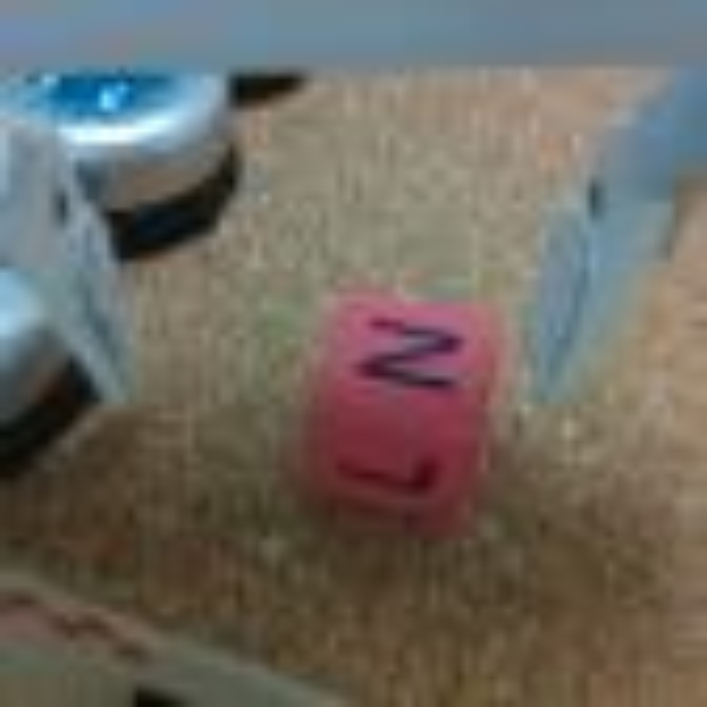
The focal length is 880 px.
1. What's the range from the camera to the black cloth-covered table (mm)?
I can't spot any black cloth-covered table.
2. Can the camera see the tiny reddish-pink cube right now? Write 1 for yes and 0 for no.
1
